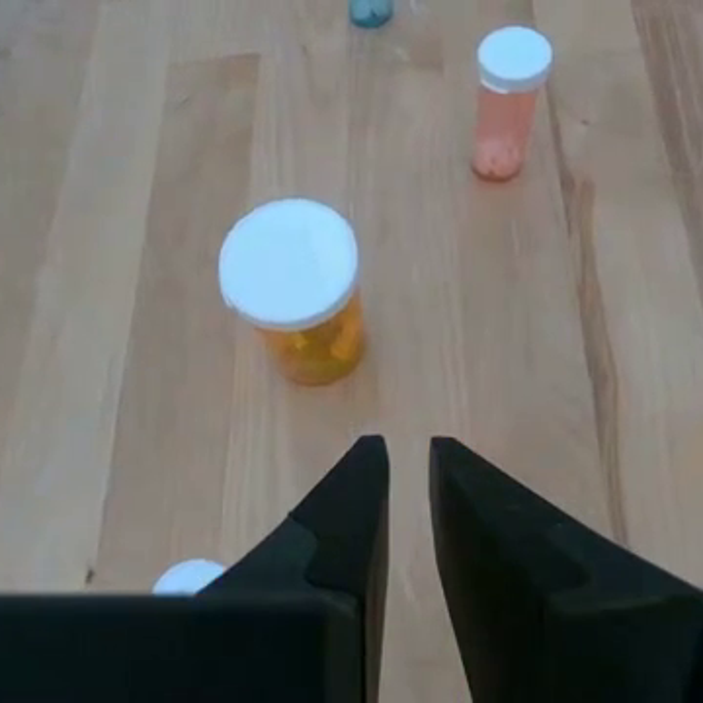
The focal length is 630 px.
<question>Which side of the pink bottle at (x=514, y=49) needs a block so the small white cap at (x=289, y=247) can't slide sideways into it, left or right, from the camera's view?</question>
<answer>left</answer>
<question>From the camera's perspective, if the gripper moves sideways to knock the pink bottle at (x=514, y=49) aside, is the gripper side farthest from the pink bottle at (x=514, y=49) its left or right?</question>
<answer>left</answer>
